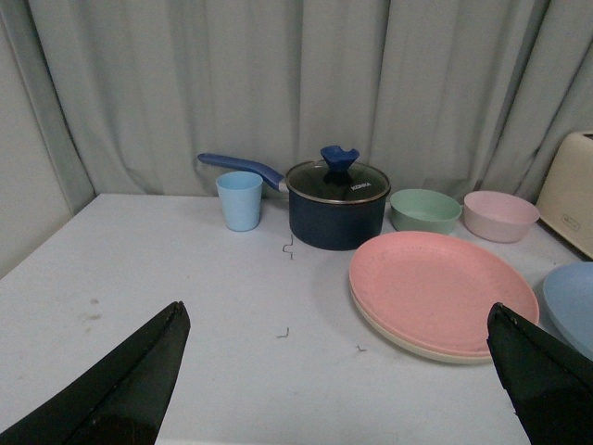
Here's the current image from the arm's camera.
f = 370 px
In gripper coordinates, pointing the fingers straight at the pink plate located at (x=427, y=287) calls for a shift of 168 mm to the right and 248 mm down.
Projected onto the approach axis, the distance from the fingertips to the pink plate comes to 311 mm.
